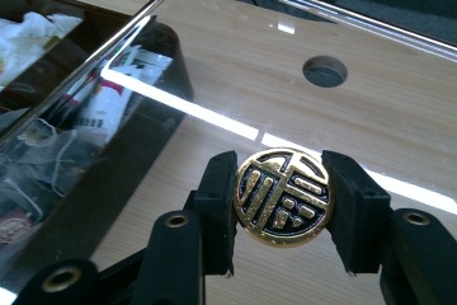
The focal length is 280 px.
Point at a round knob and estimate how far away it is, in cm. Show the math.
Location: (282, 196)
Edges: (284, 148), (284, 244)
Size in the image = 244 - 148 = 96 px
Actual size ≈ 3.0 cm
Distance from the camera = focal length * actual size / size in the image = 280 * 3.0 / 96 = 8.8 cm
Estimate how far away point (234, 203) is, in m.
0.083
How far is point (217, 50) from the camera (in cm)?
32.7
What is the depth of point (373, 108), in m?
0.281
